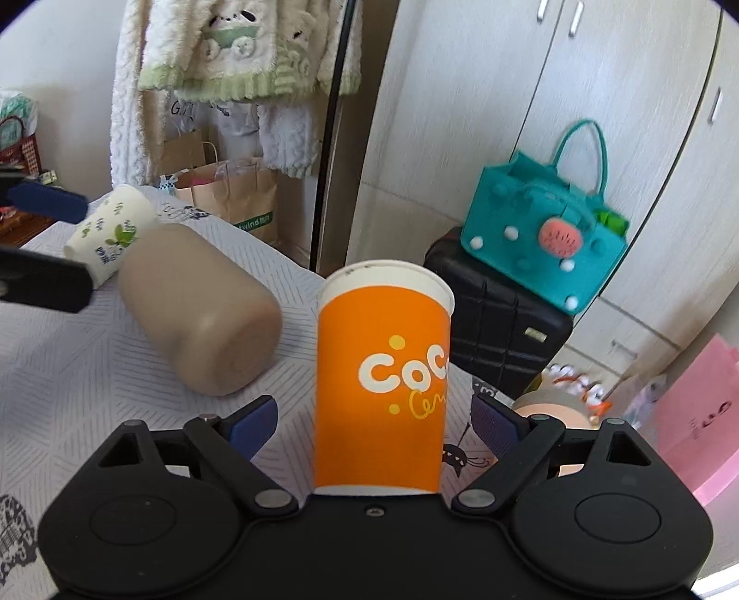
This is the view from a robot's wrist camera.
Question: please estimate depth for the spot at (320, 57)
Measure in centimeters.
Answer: About 62.7 centimeters from the camera.

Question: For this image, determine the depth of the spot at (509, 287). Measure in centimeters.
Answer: It's about 64.4 centimeters away.

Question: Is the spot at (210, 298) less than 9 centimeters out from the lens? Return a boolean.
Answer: False

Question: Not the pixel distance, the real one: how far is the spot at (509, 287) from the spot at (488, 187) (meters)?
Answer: ~0.205 meters

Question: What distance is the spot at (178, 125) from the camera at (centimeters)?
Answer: It's roughly 103.9 centimeters from the lens.

